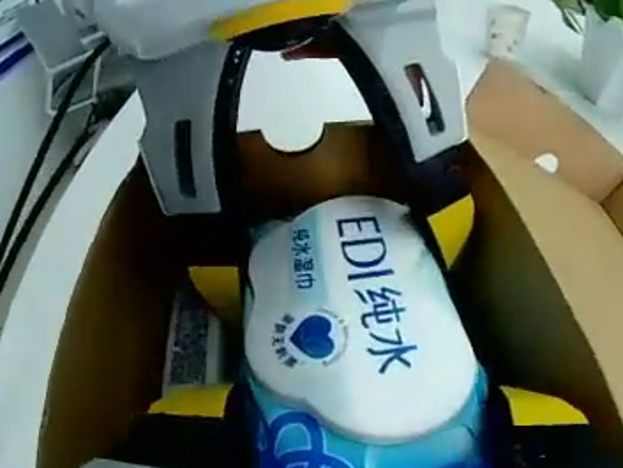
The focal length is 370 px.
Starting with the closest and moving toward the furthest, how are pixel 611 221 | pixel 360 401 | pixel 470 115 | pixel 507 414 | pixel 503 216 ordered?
pixel 507 414 → pixel 360 401 → pixel 503 216 → pixel 470 115 → pixel 611 221

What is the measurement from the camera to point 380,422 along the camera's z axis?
9.6 centimetres

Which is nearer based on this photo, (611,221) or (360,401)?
(360,401)

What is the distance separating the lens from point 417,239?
5.77 inches

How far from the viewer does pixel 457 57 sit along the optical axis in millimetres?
456

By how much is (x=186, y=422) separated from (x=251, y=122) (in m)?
0.312

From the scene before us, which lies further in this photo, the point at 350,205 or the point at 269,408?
the point at 350,205

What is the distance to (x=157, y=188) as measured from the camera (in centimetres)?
12.4

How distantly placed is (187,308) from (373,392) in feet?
0.333

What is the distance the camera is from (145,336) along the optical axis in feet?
0.483

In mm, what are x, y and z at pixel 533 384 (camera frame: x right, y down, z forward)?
(71, 51, 100)

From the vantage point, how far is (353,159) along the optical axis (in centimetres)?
17.0

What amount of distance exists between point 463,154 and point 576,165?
10.9 centimetres

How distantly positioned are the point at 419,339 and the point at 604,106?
1.484 ft

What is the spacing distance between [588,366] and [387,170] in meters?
0.125

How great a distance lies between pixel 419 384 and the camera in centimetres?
10.2

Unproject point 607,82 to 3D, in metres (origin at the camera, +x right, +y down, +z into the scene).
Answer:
(0.359, -0.187, 0.322)

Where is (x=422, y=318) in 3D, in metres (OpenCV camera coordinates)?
(0.037, 0.029, 0.119)

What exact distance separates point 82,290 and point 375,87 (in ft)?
0.390

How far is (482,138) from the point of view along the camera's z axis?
0.505ft

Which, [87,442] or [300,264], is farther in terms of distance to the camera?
[300,264]

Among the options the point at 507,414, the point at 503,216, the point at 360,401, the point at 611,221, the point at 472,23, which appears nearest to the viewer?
the point at 507,414

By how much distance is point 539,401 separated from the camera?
0.078m
